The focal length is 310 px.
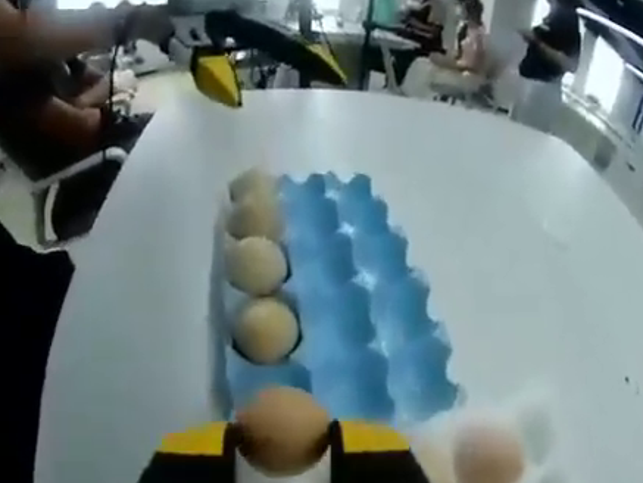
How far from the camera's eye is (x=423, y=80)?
1.863 m

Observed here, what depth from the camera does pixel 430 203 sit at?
1.129 ft

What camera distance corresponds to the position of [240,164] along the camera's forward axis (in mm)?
362

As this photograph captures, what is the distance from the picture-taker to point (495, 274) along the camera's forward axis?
10.86 inches

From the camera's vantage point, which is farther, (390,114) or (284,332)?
(390,114)

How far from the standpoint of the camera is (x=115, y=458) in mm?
125

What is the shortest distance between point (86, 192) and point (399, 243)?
0.803 m

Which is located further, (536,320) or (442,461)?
(536,320)

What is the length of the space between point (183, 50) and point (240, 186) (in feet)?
0.435

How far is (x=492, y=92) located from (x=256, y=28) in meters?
2.294

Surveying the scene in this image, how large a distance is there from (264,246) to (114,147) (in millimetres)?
657

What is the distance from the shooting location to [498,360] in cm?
20.8

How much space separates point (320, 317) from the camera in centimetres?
18.9

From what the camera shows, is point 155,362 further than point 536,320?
No

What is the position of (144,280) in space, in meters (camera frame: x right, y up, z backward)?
(-0.147, -0.030, -0.227)

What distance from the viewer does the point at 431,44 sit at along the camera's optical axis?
1.805m

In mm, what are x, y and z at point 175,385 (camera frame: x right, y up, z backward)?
(-94, -93, -170)
